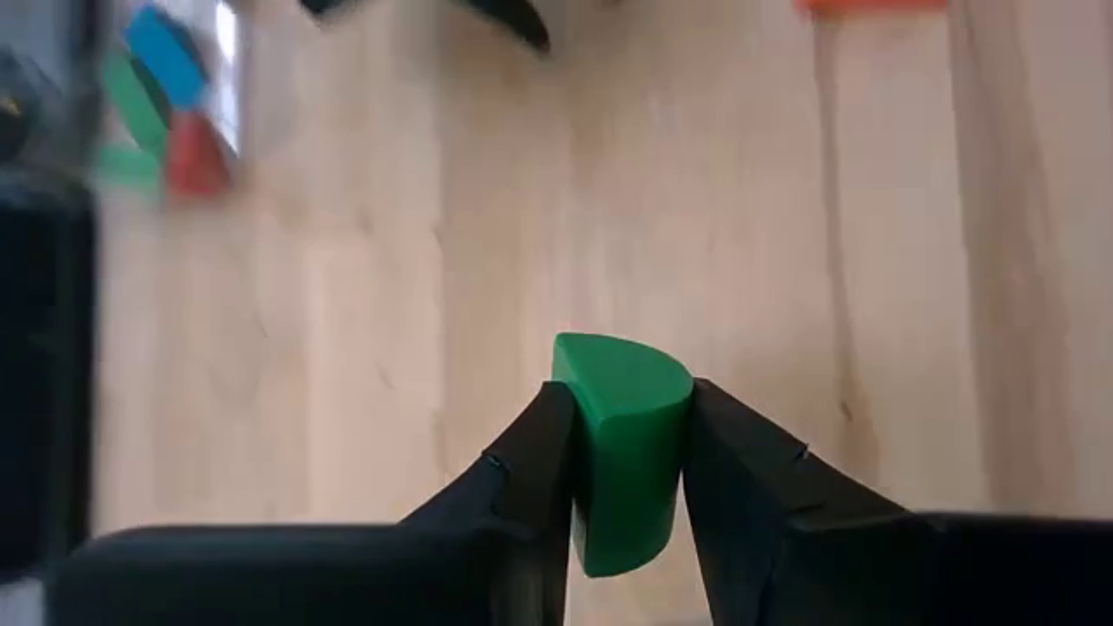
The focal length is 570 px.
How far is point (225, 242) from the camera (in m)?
0.362
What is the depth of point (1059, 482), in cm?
19.6
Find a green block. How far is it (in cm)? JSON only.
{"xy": [628, 381], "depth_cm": 9.5}
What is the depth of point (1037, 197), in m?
0.204
